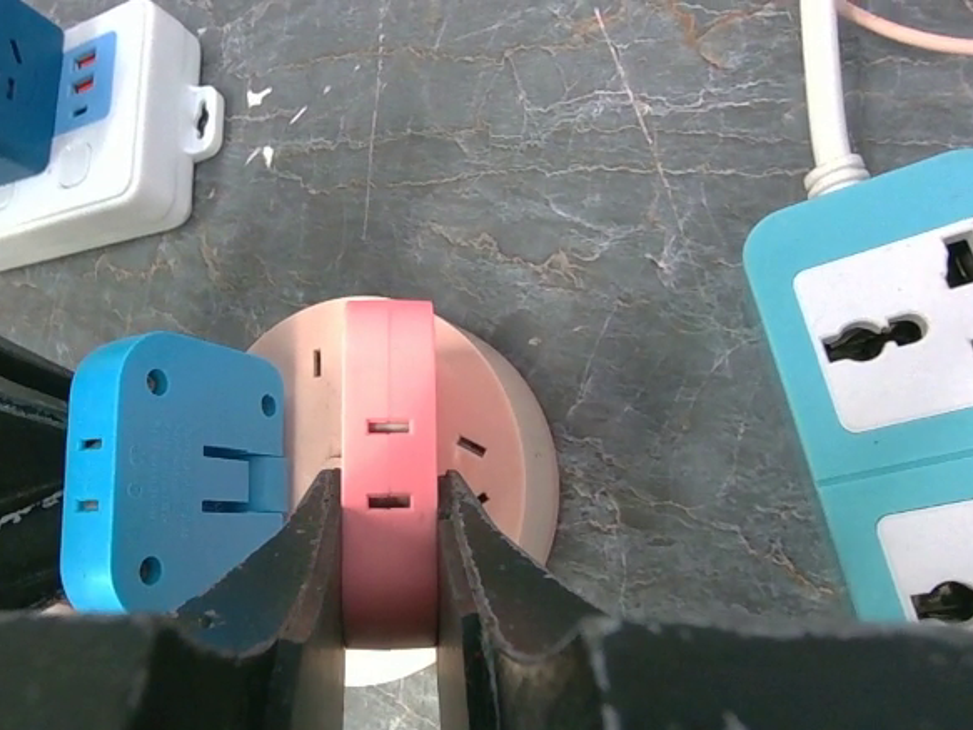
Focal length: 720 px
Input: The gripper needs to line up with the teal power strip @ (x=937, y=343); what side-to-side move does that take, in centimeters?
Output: Roughly 10.0 centimeters to the right for the teal power strip @ (x=937, y=343).
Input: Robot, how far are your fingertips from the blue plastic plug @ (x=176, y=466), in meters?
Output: Looks like 0.048 meters.
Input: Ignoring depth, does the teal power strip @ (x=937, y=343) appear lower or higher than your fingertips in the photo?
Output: The teal power strip @ (x=937, y=343) is higher in the photo.
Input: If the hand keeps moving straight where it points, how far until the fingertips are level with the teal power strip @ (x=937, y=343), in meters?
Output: Roughly 0.010 meters ahead of the tips.
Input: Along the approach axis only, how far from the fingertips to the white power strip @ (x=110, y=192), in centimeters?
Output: Something like 12.8 centimeters.
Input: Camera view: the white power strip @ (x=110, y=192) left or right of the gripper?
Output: Going by the photo, left.
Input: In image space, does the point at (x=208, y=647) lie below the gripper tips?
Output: Yes.
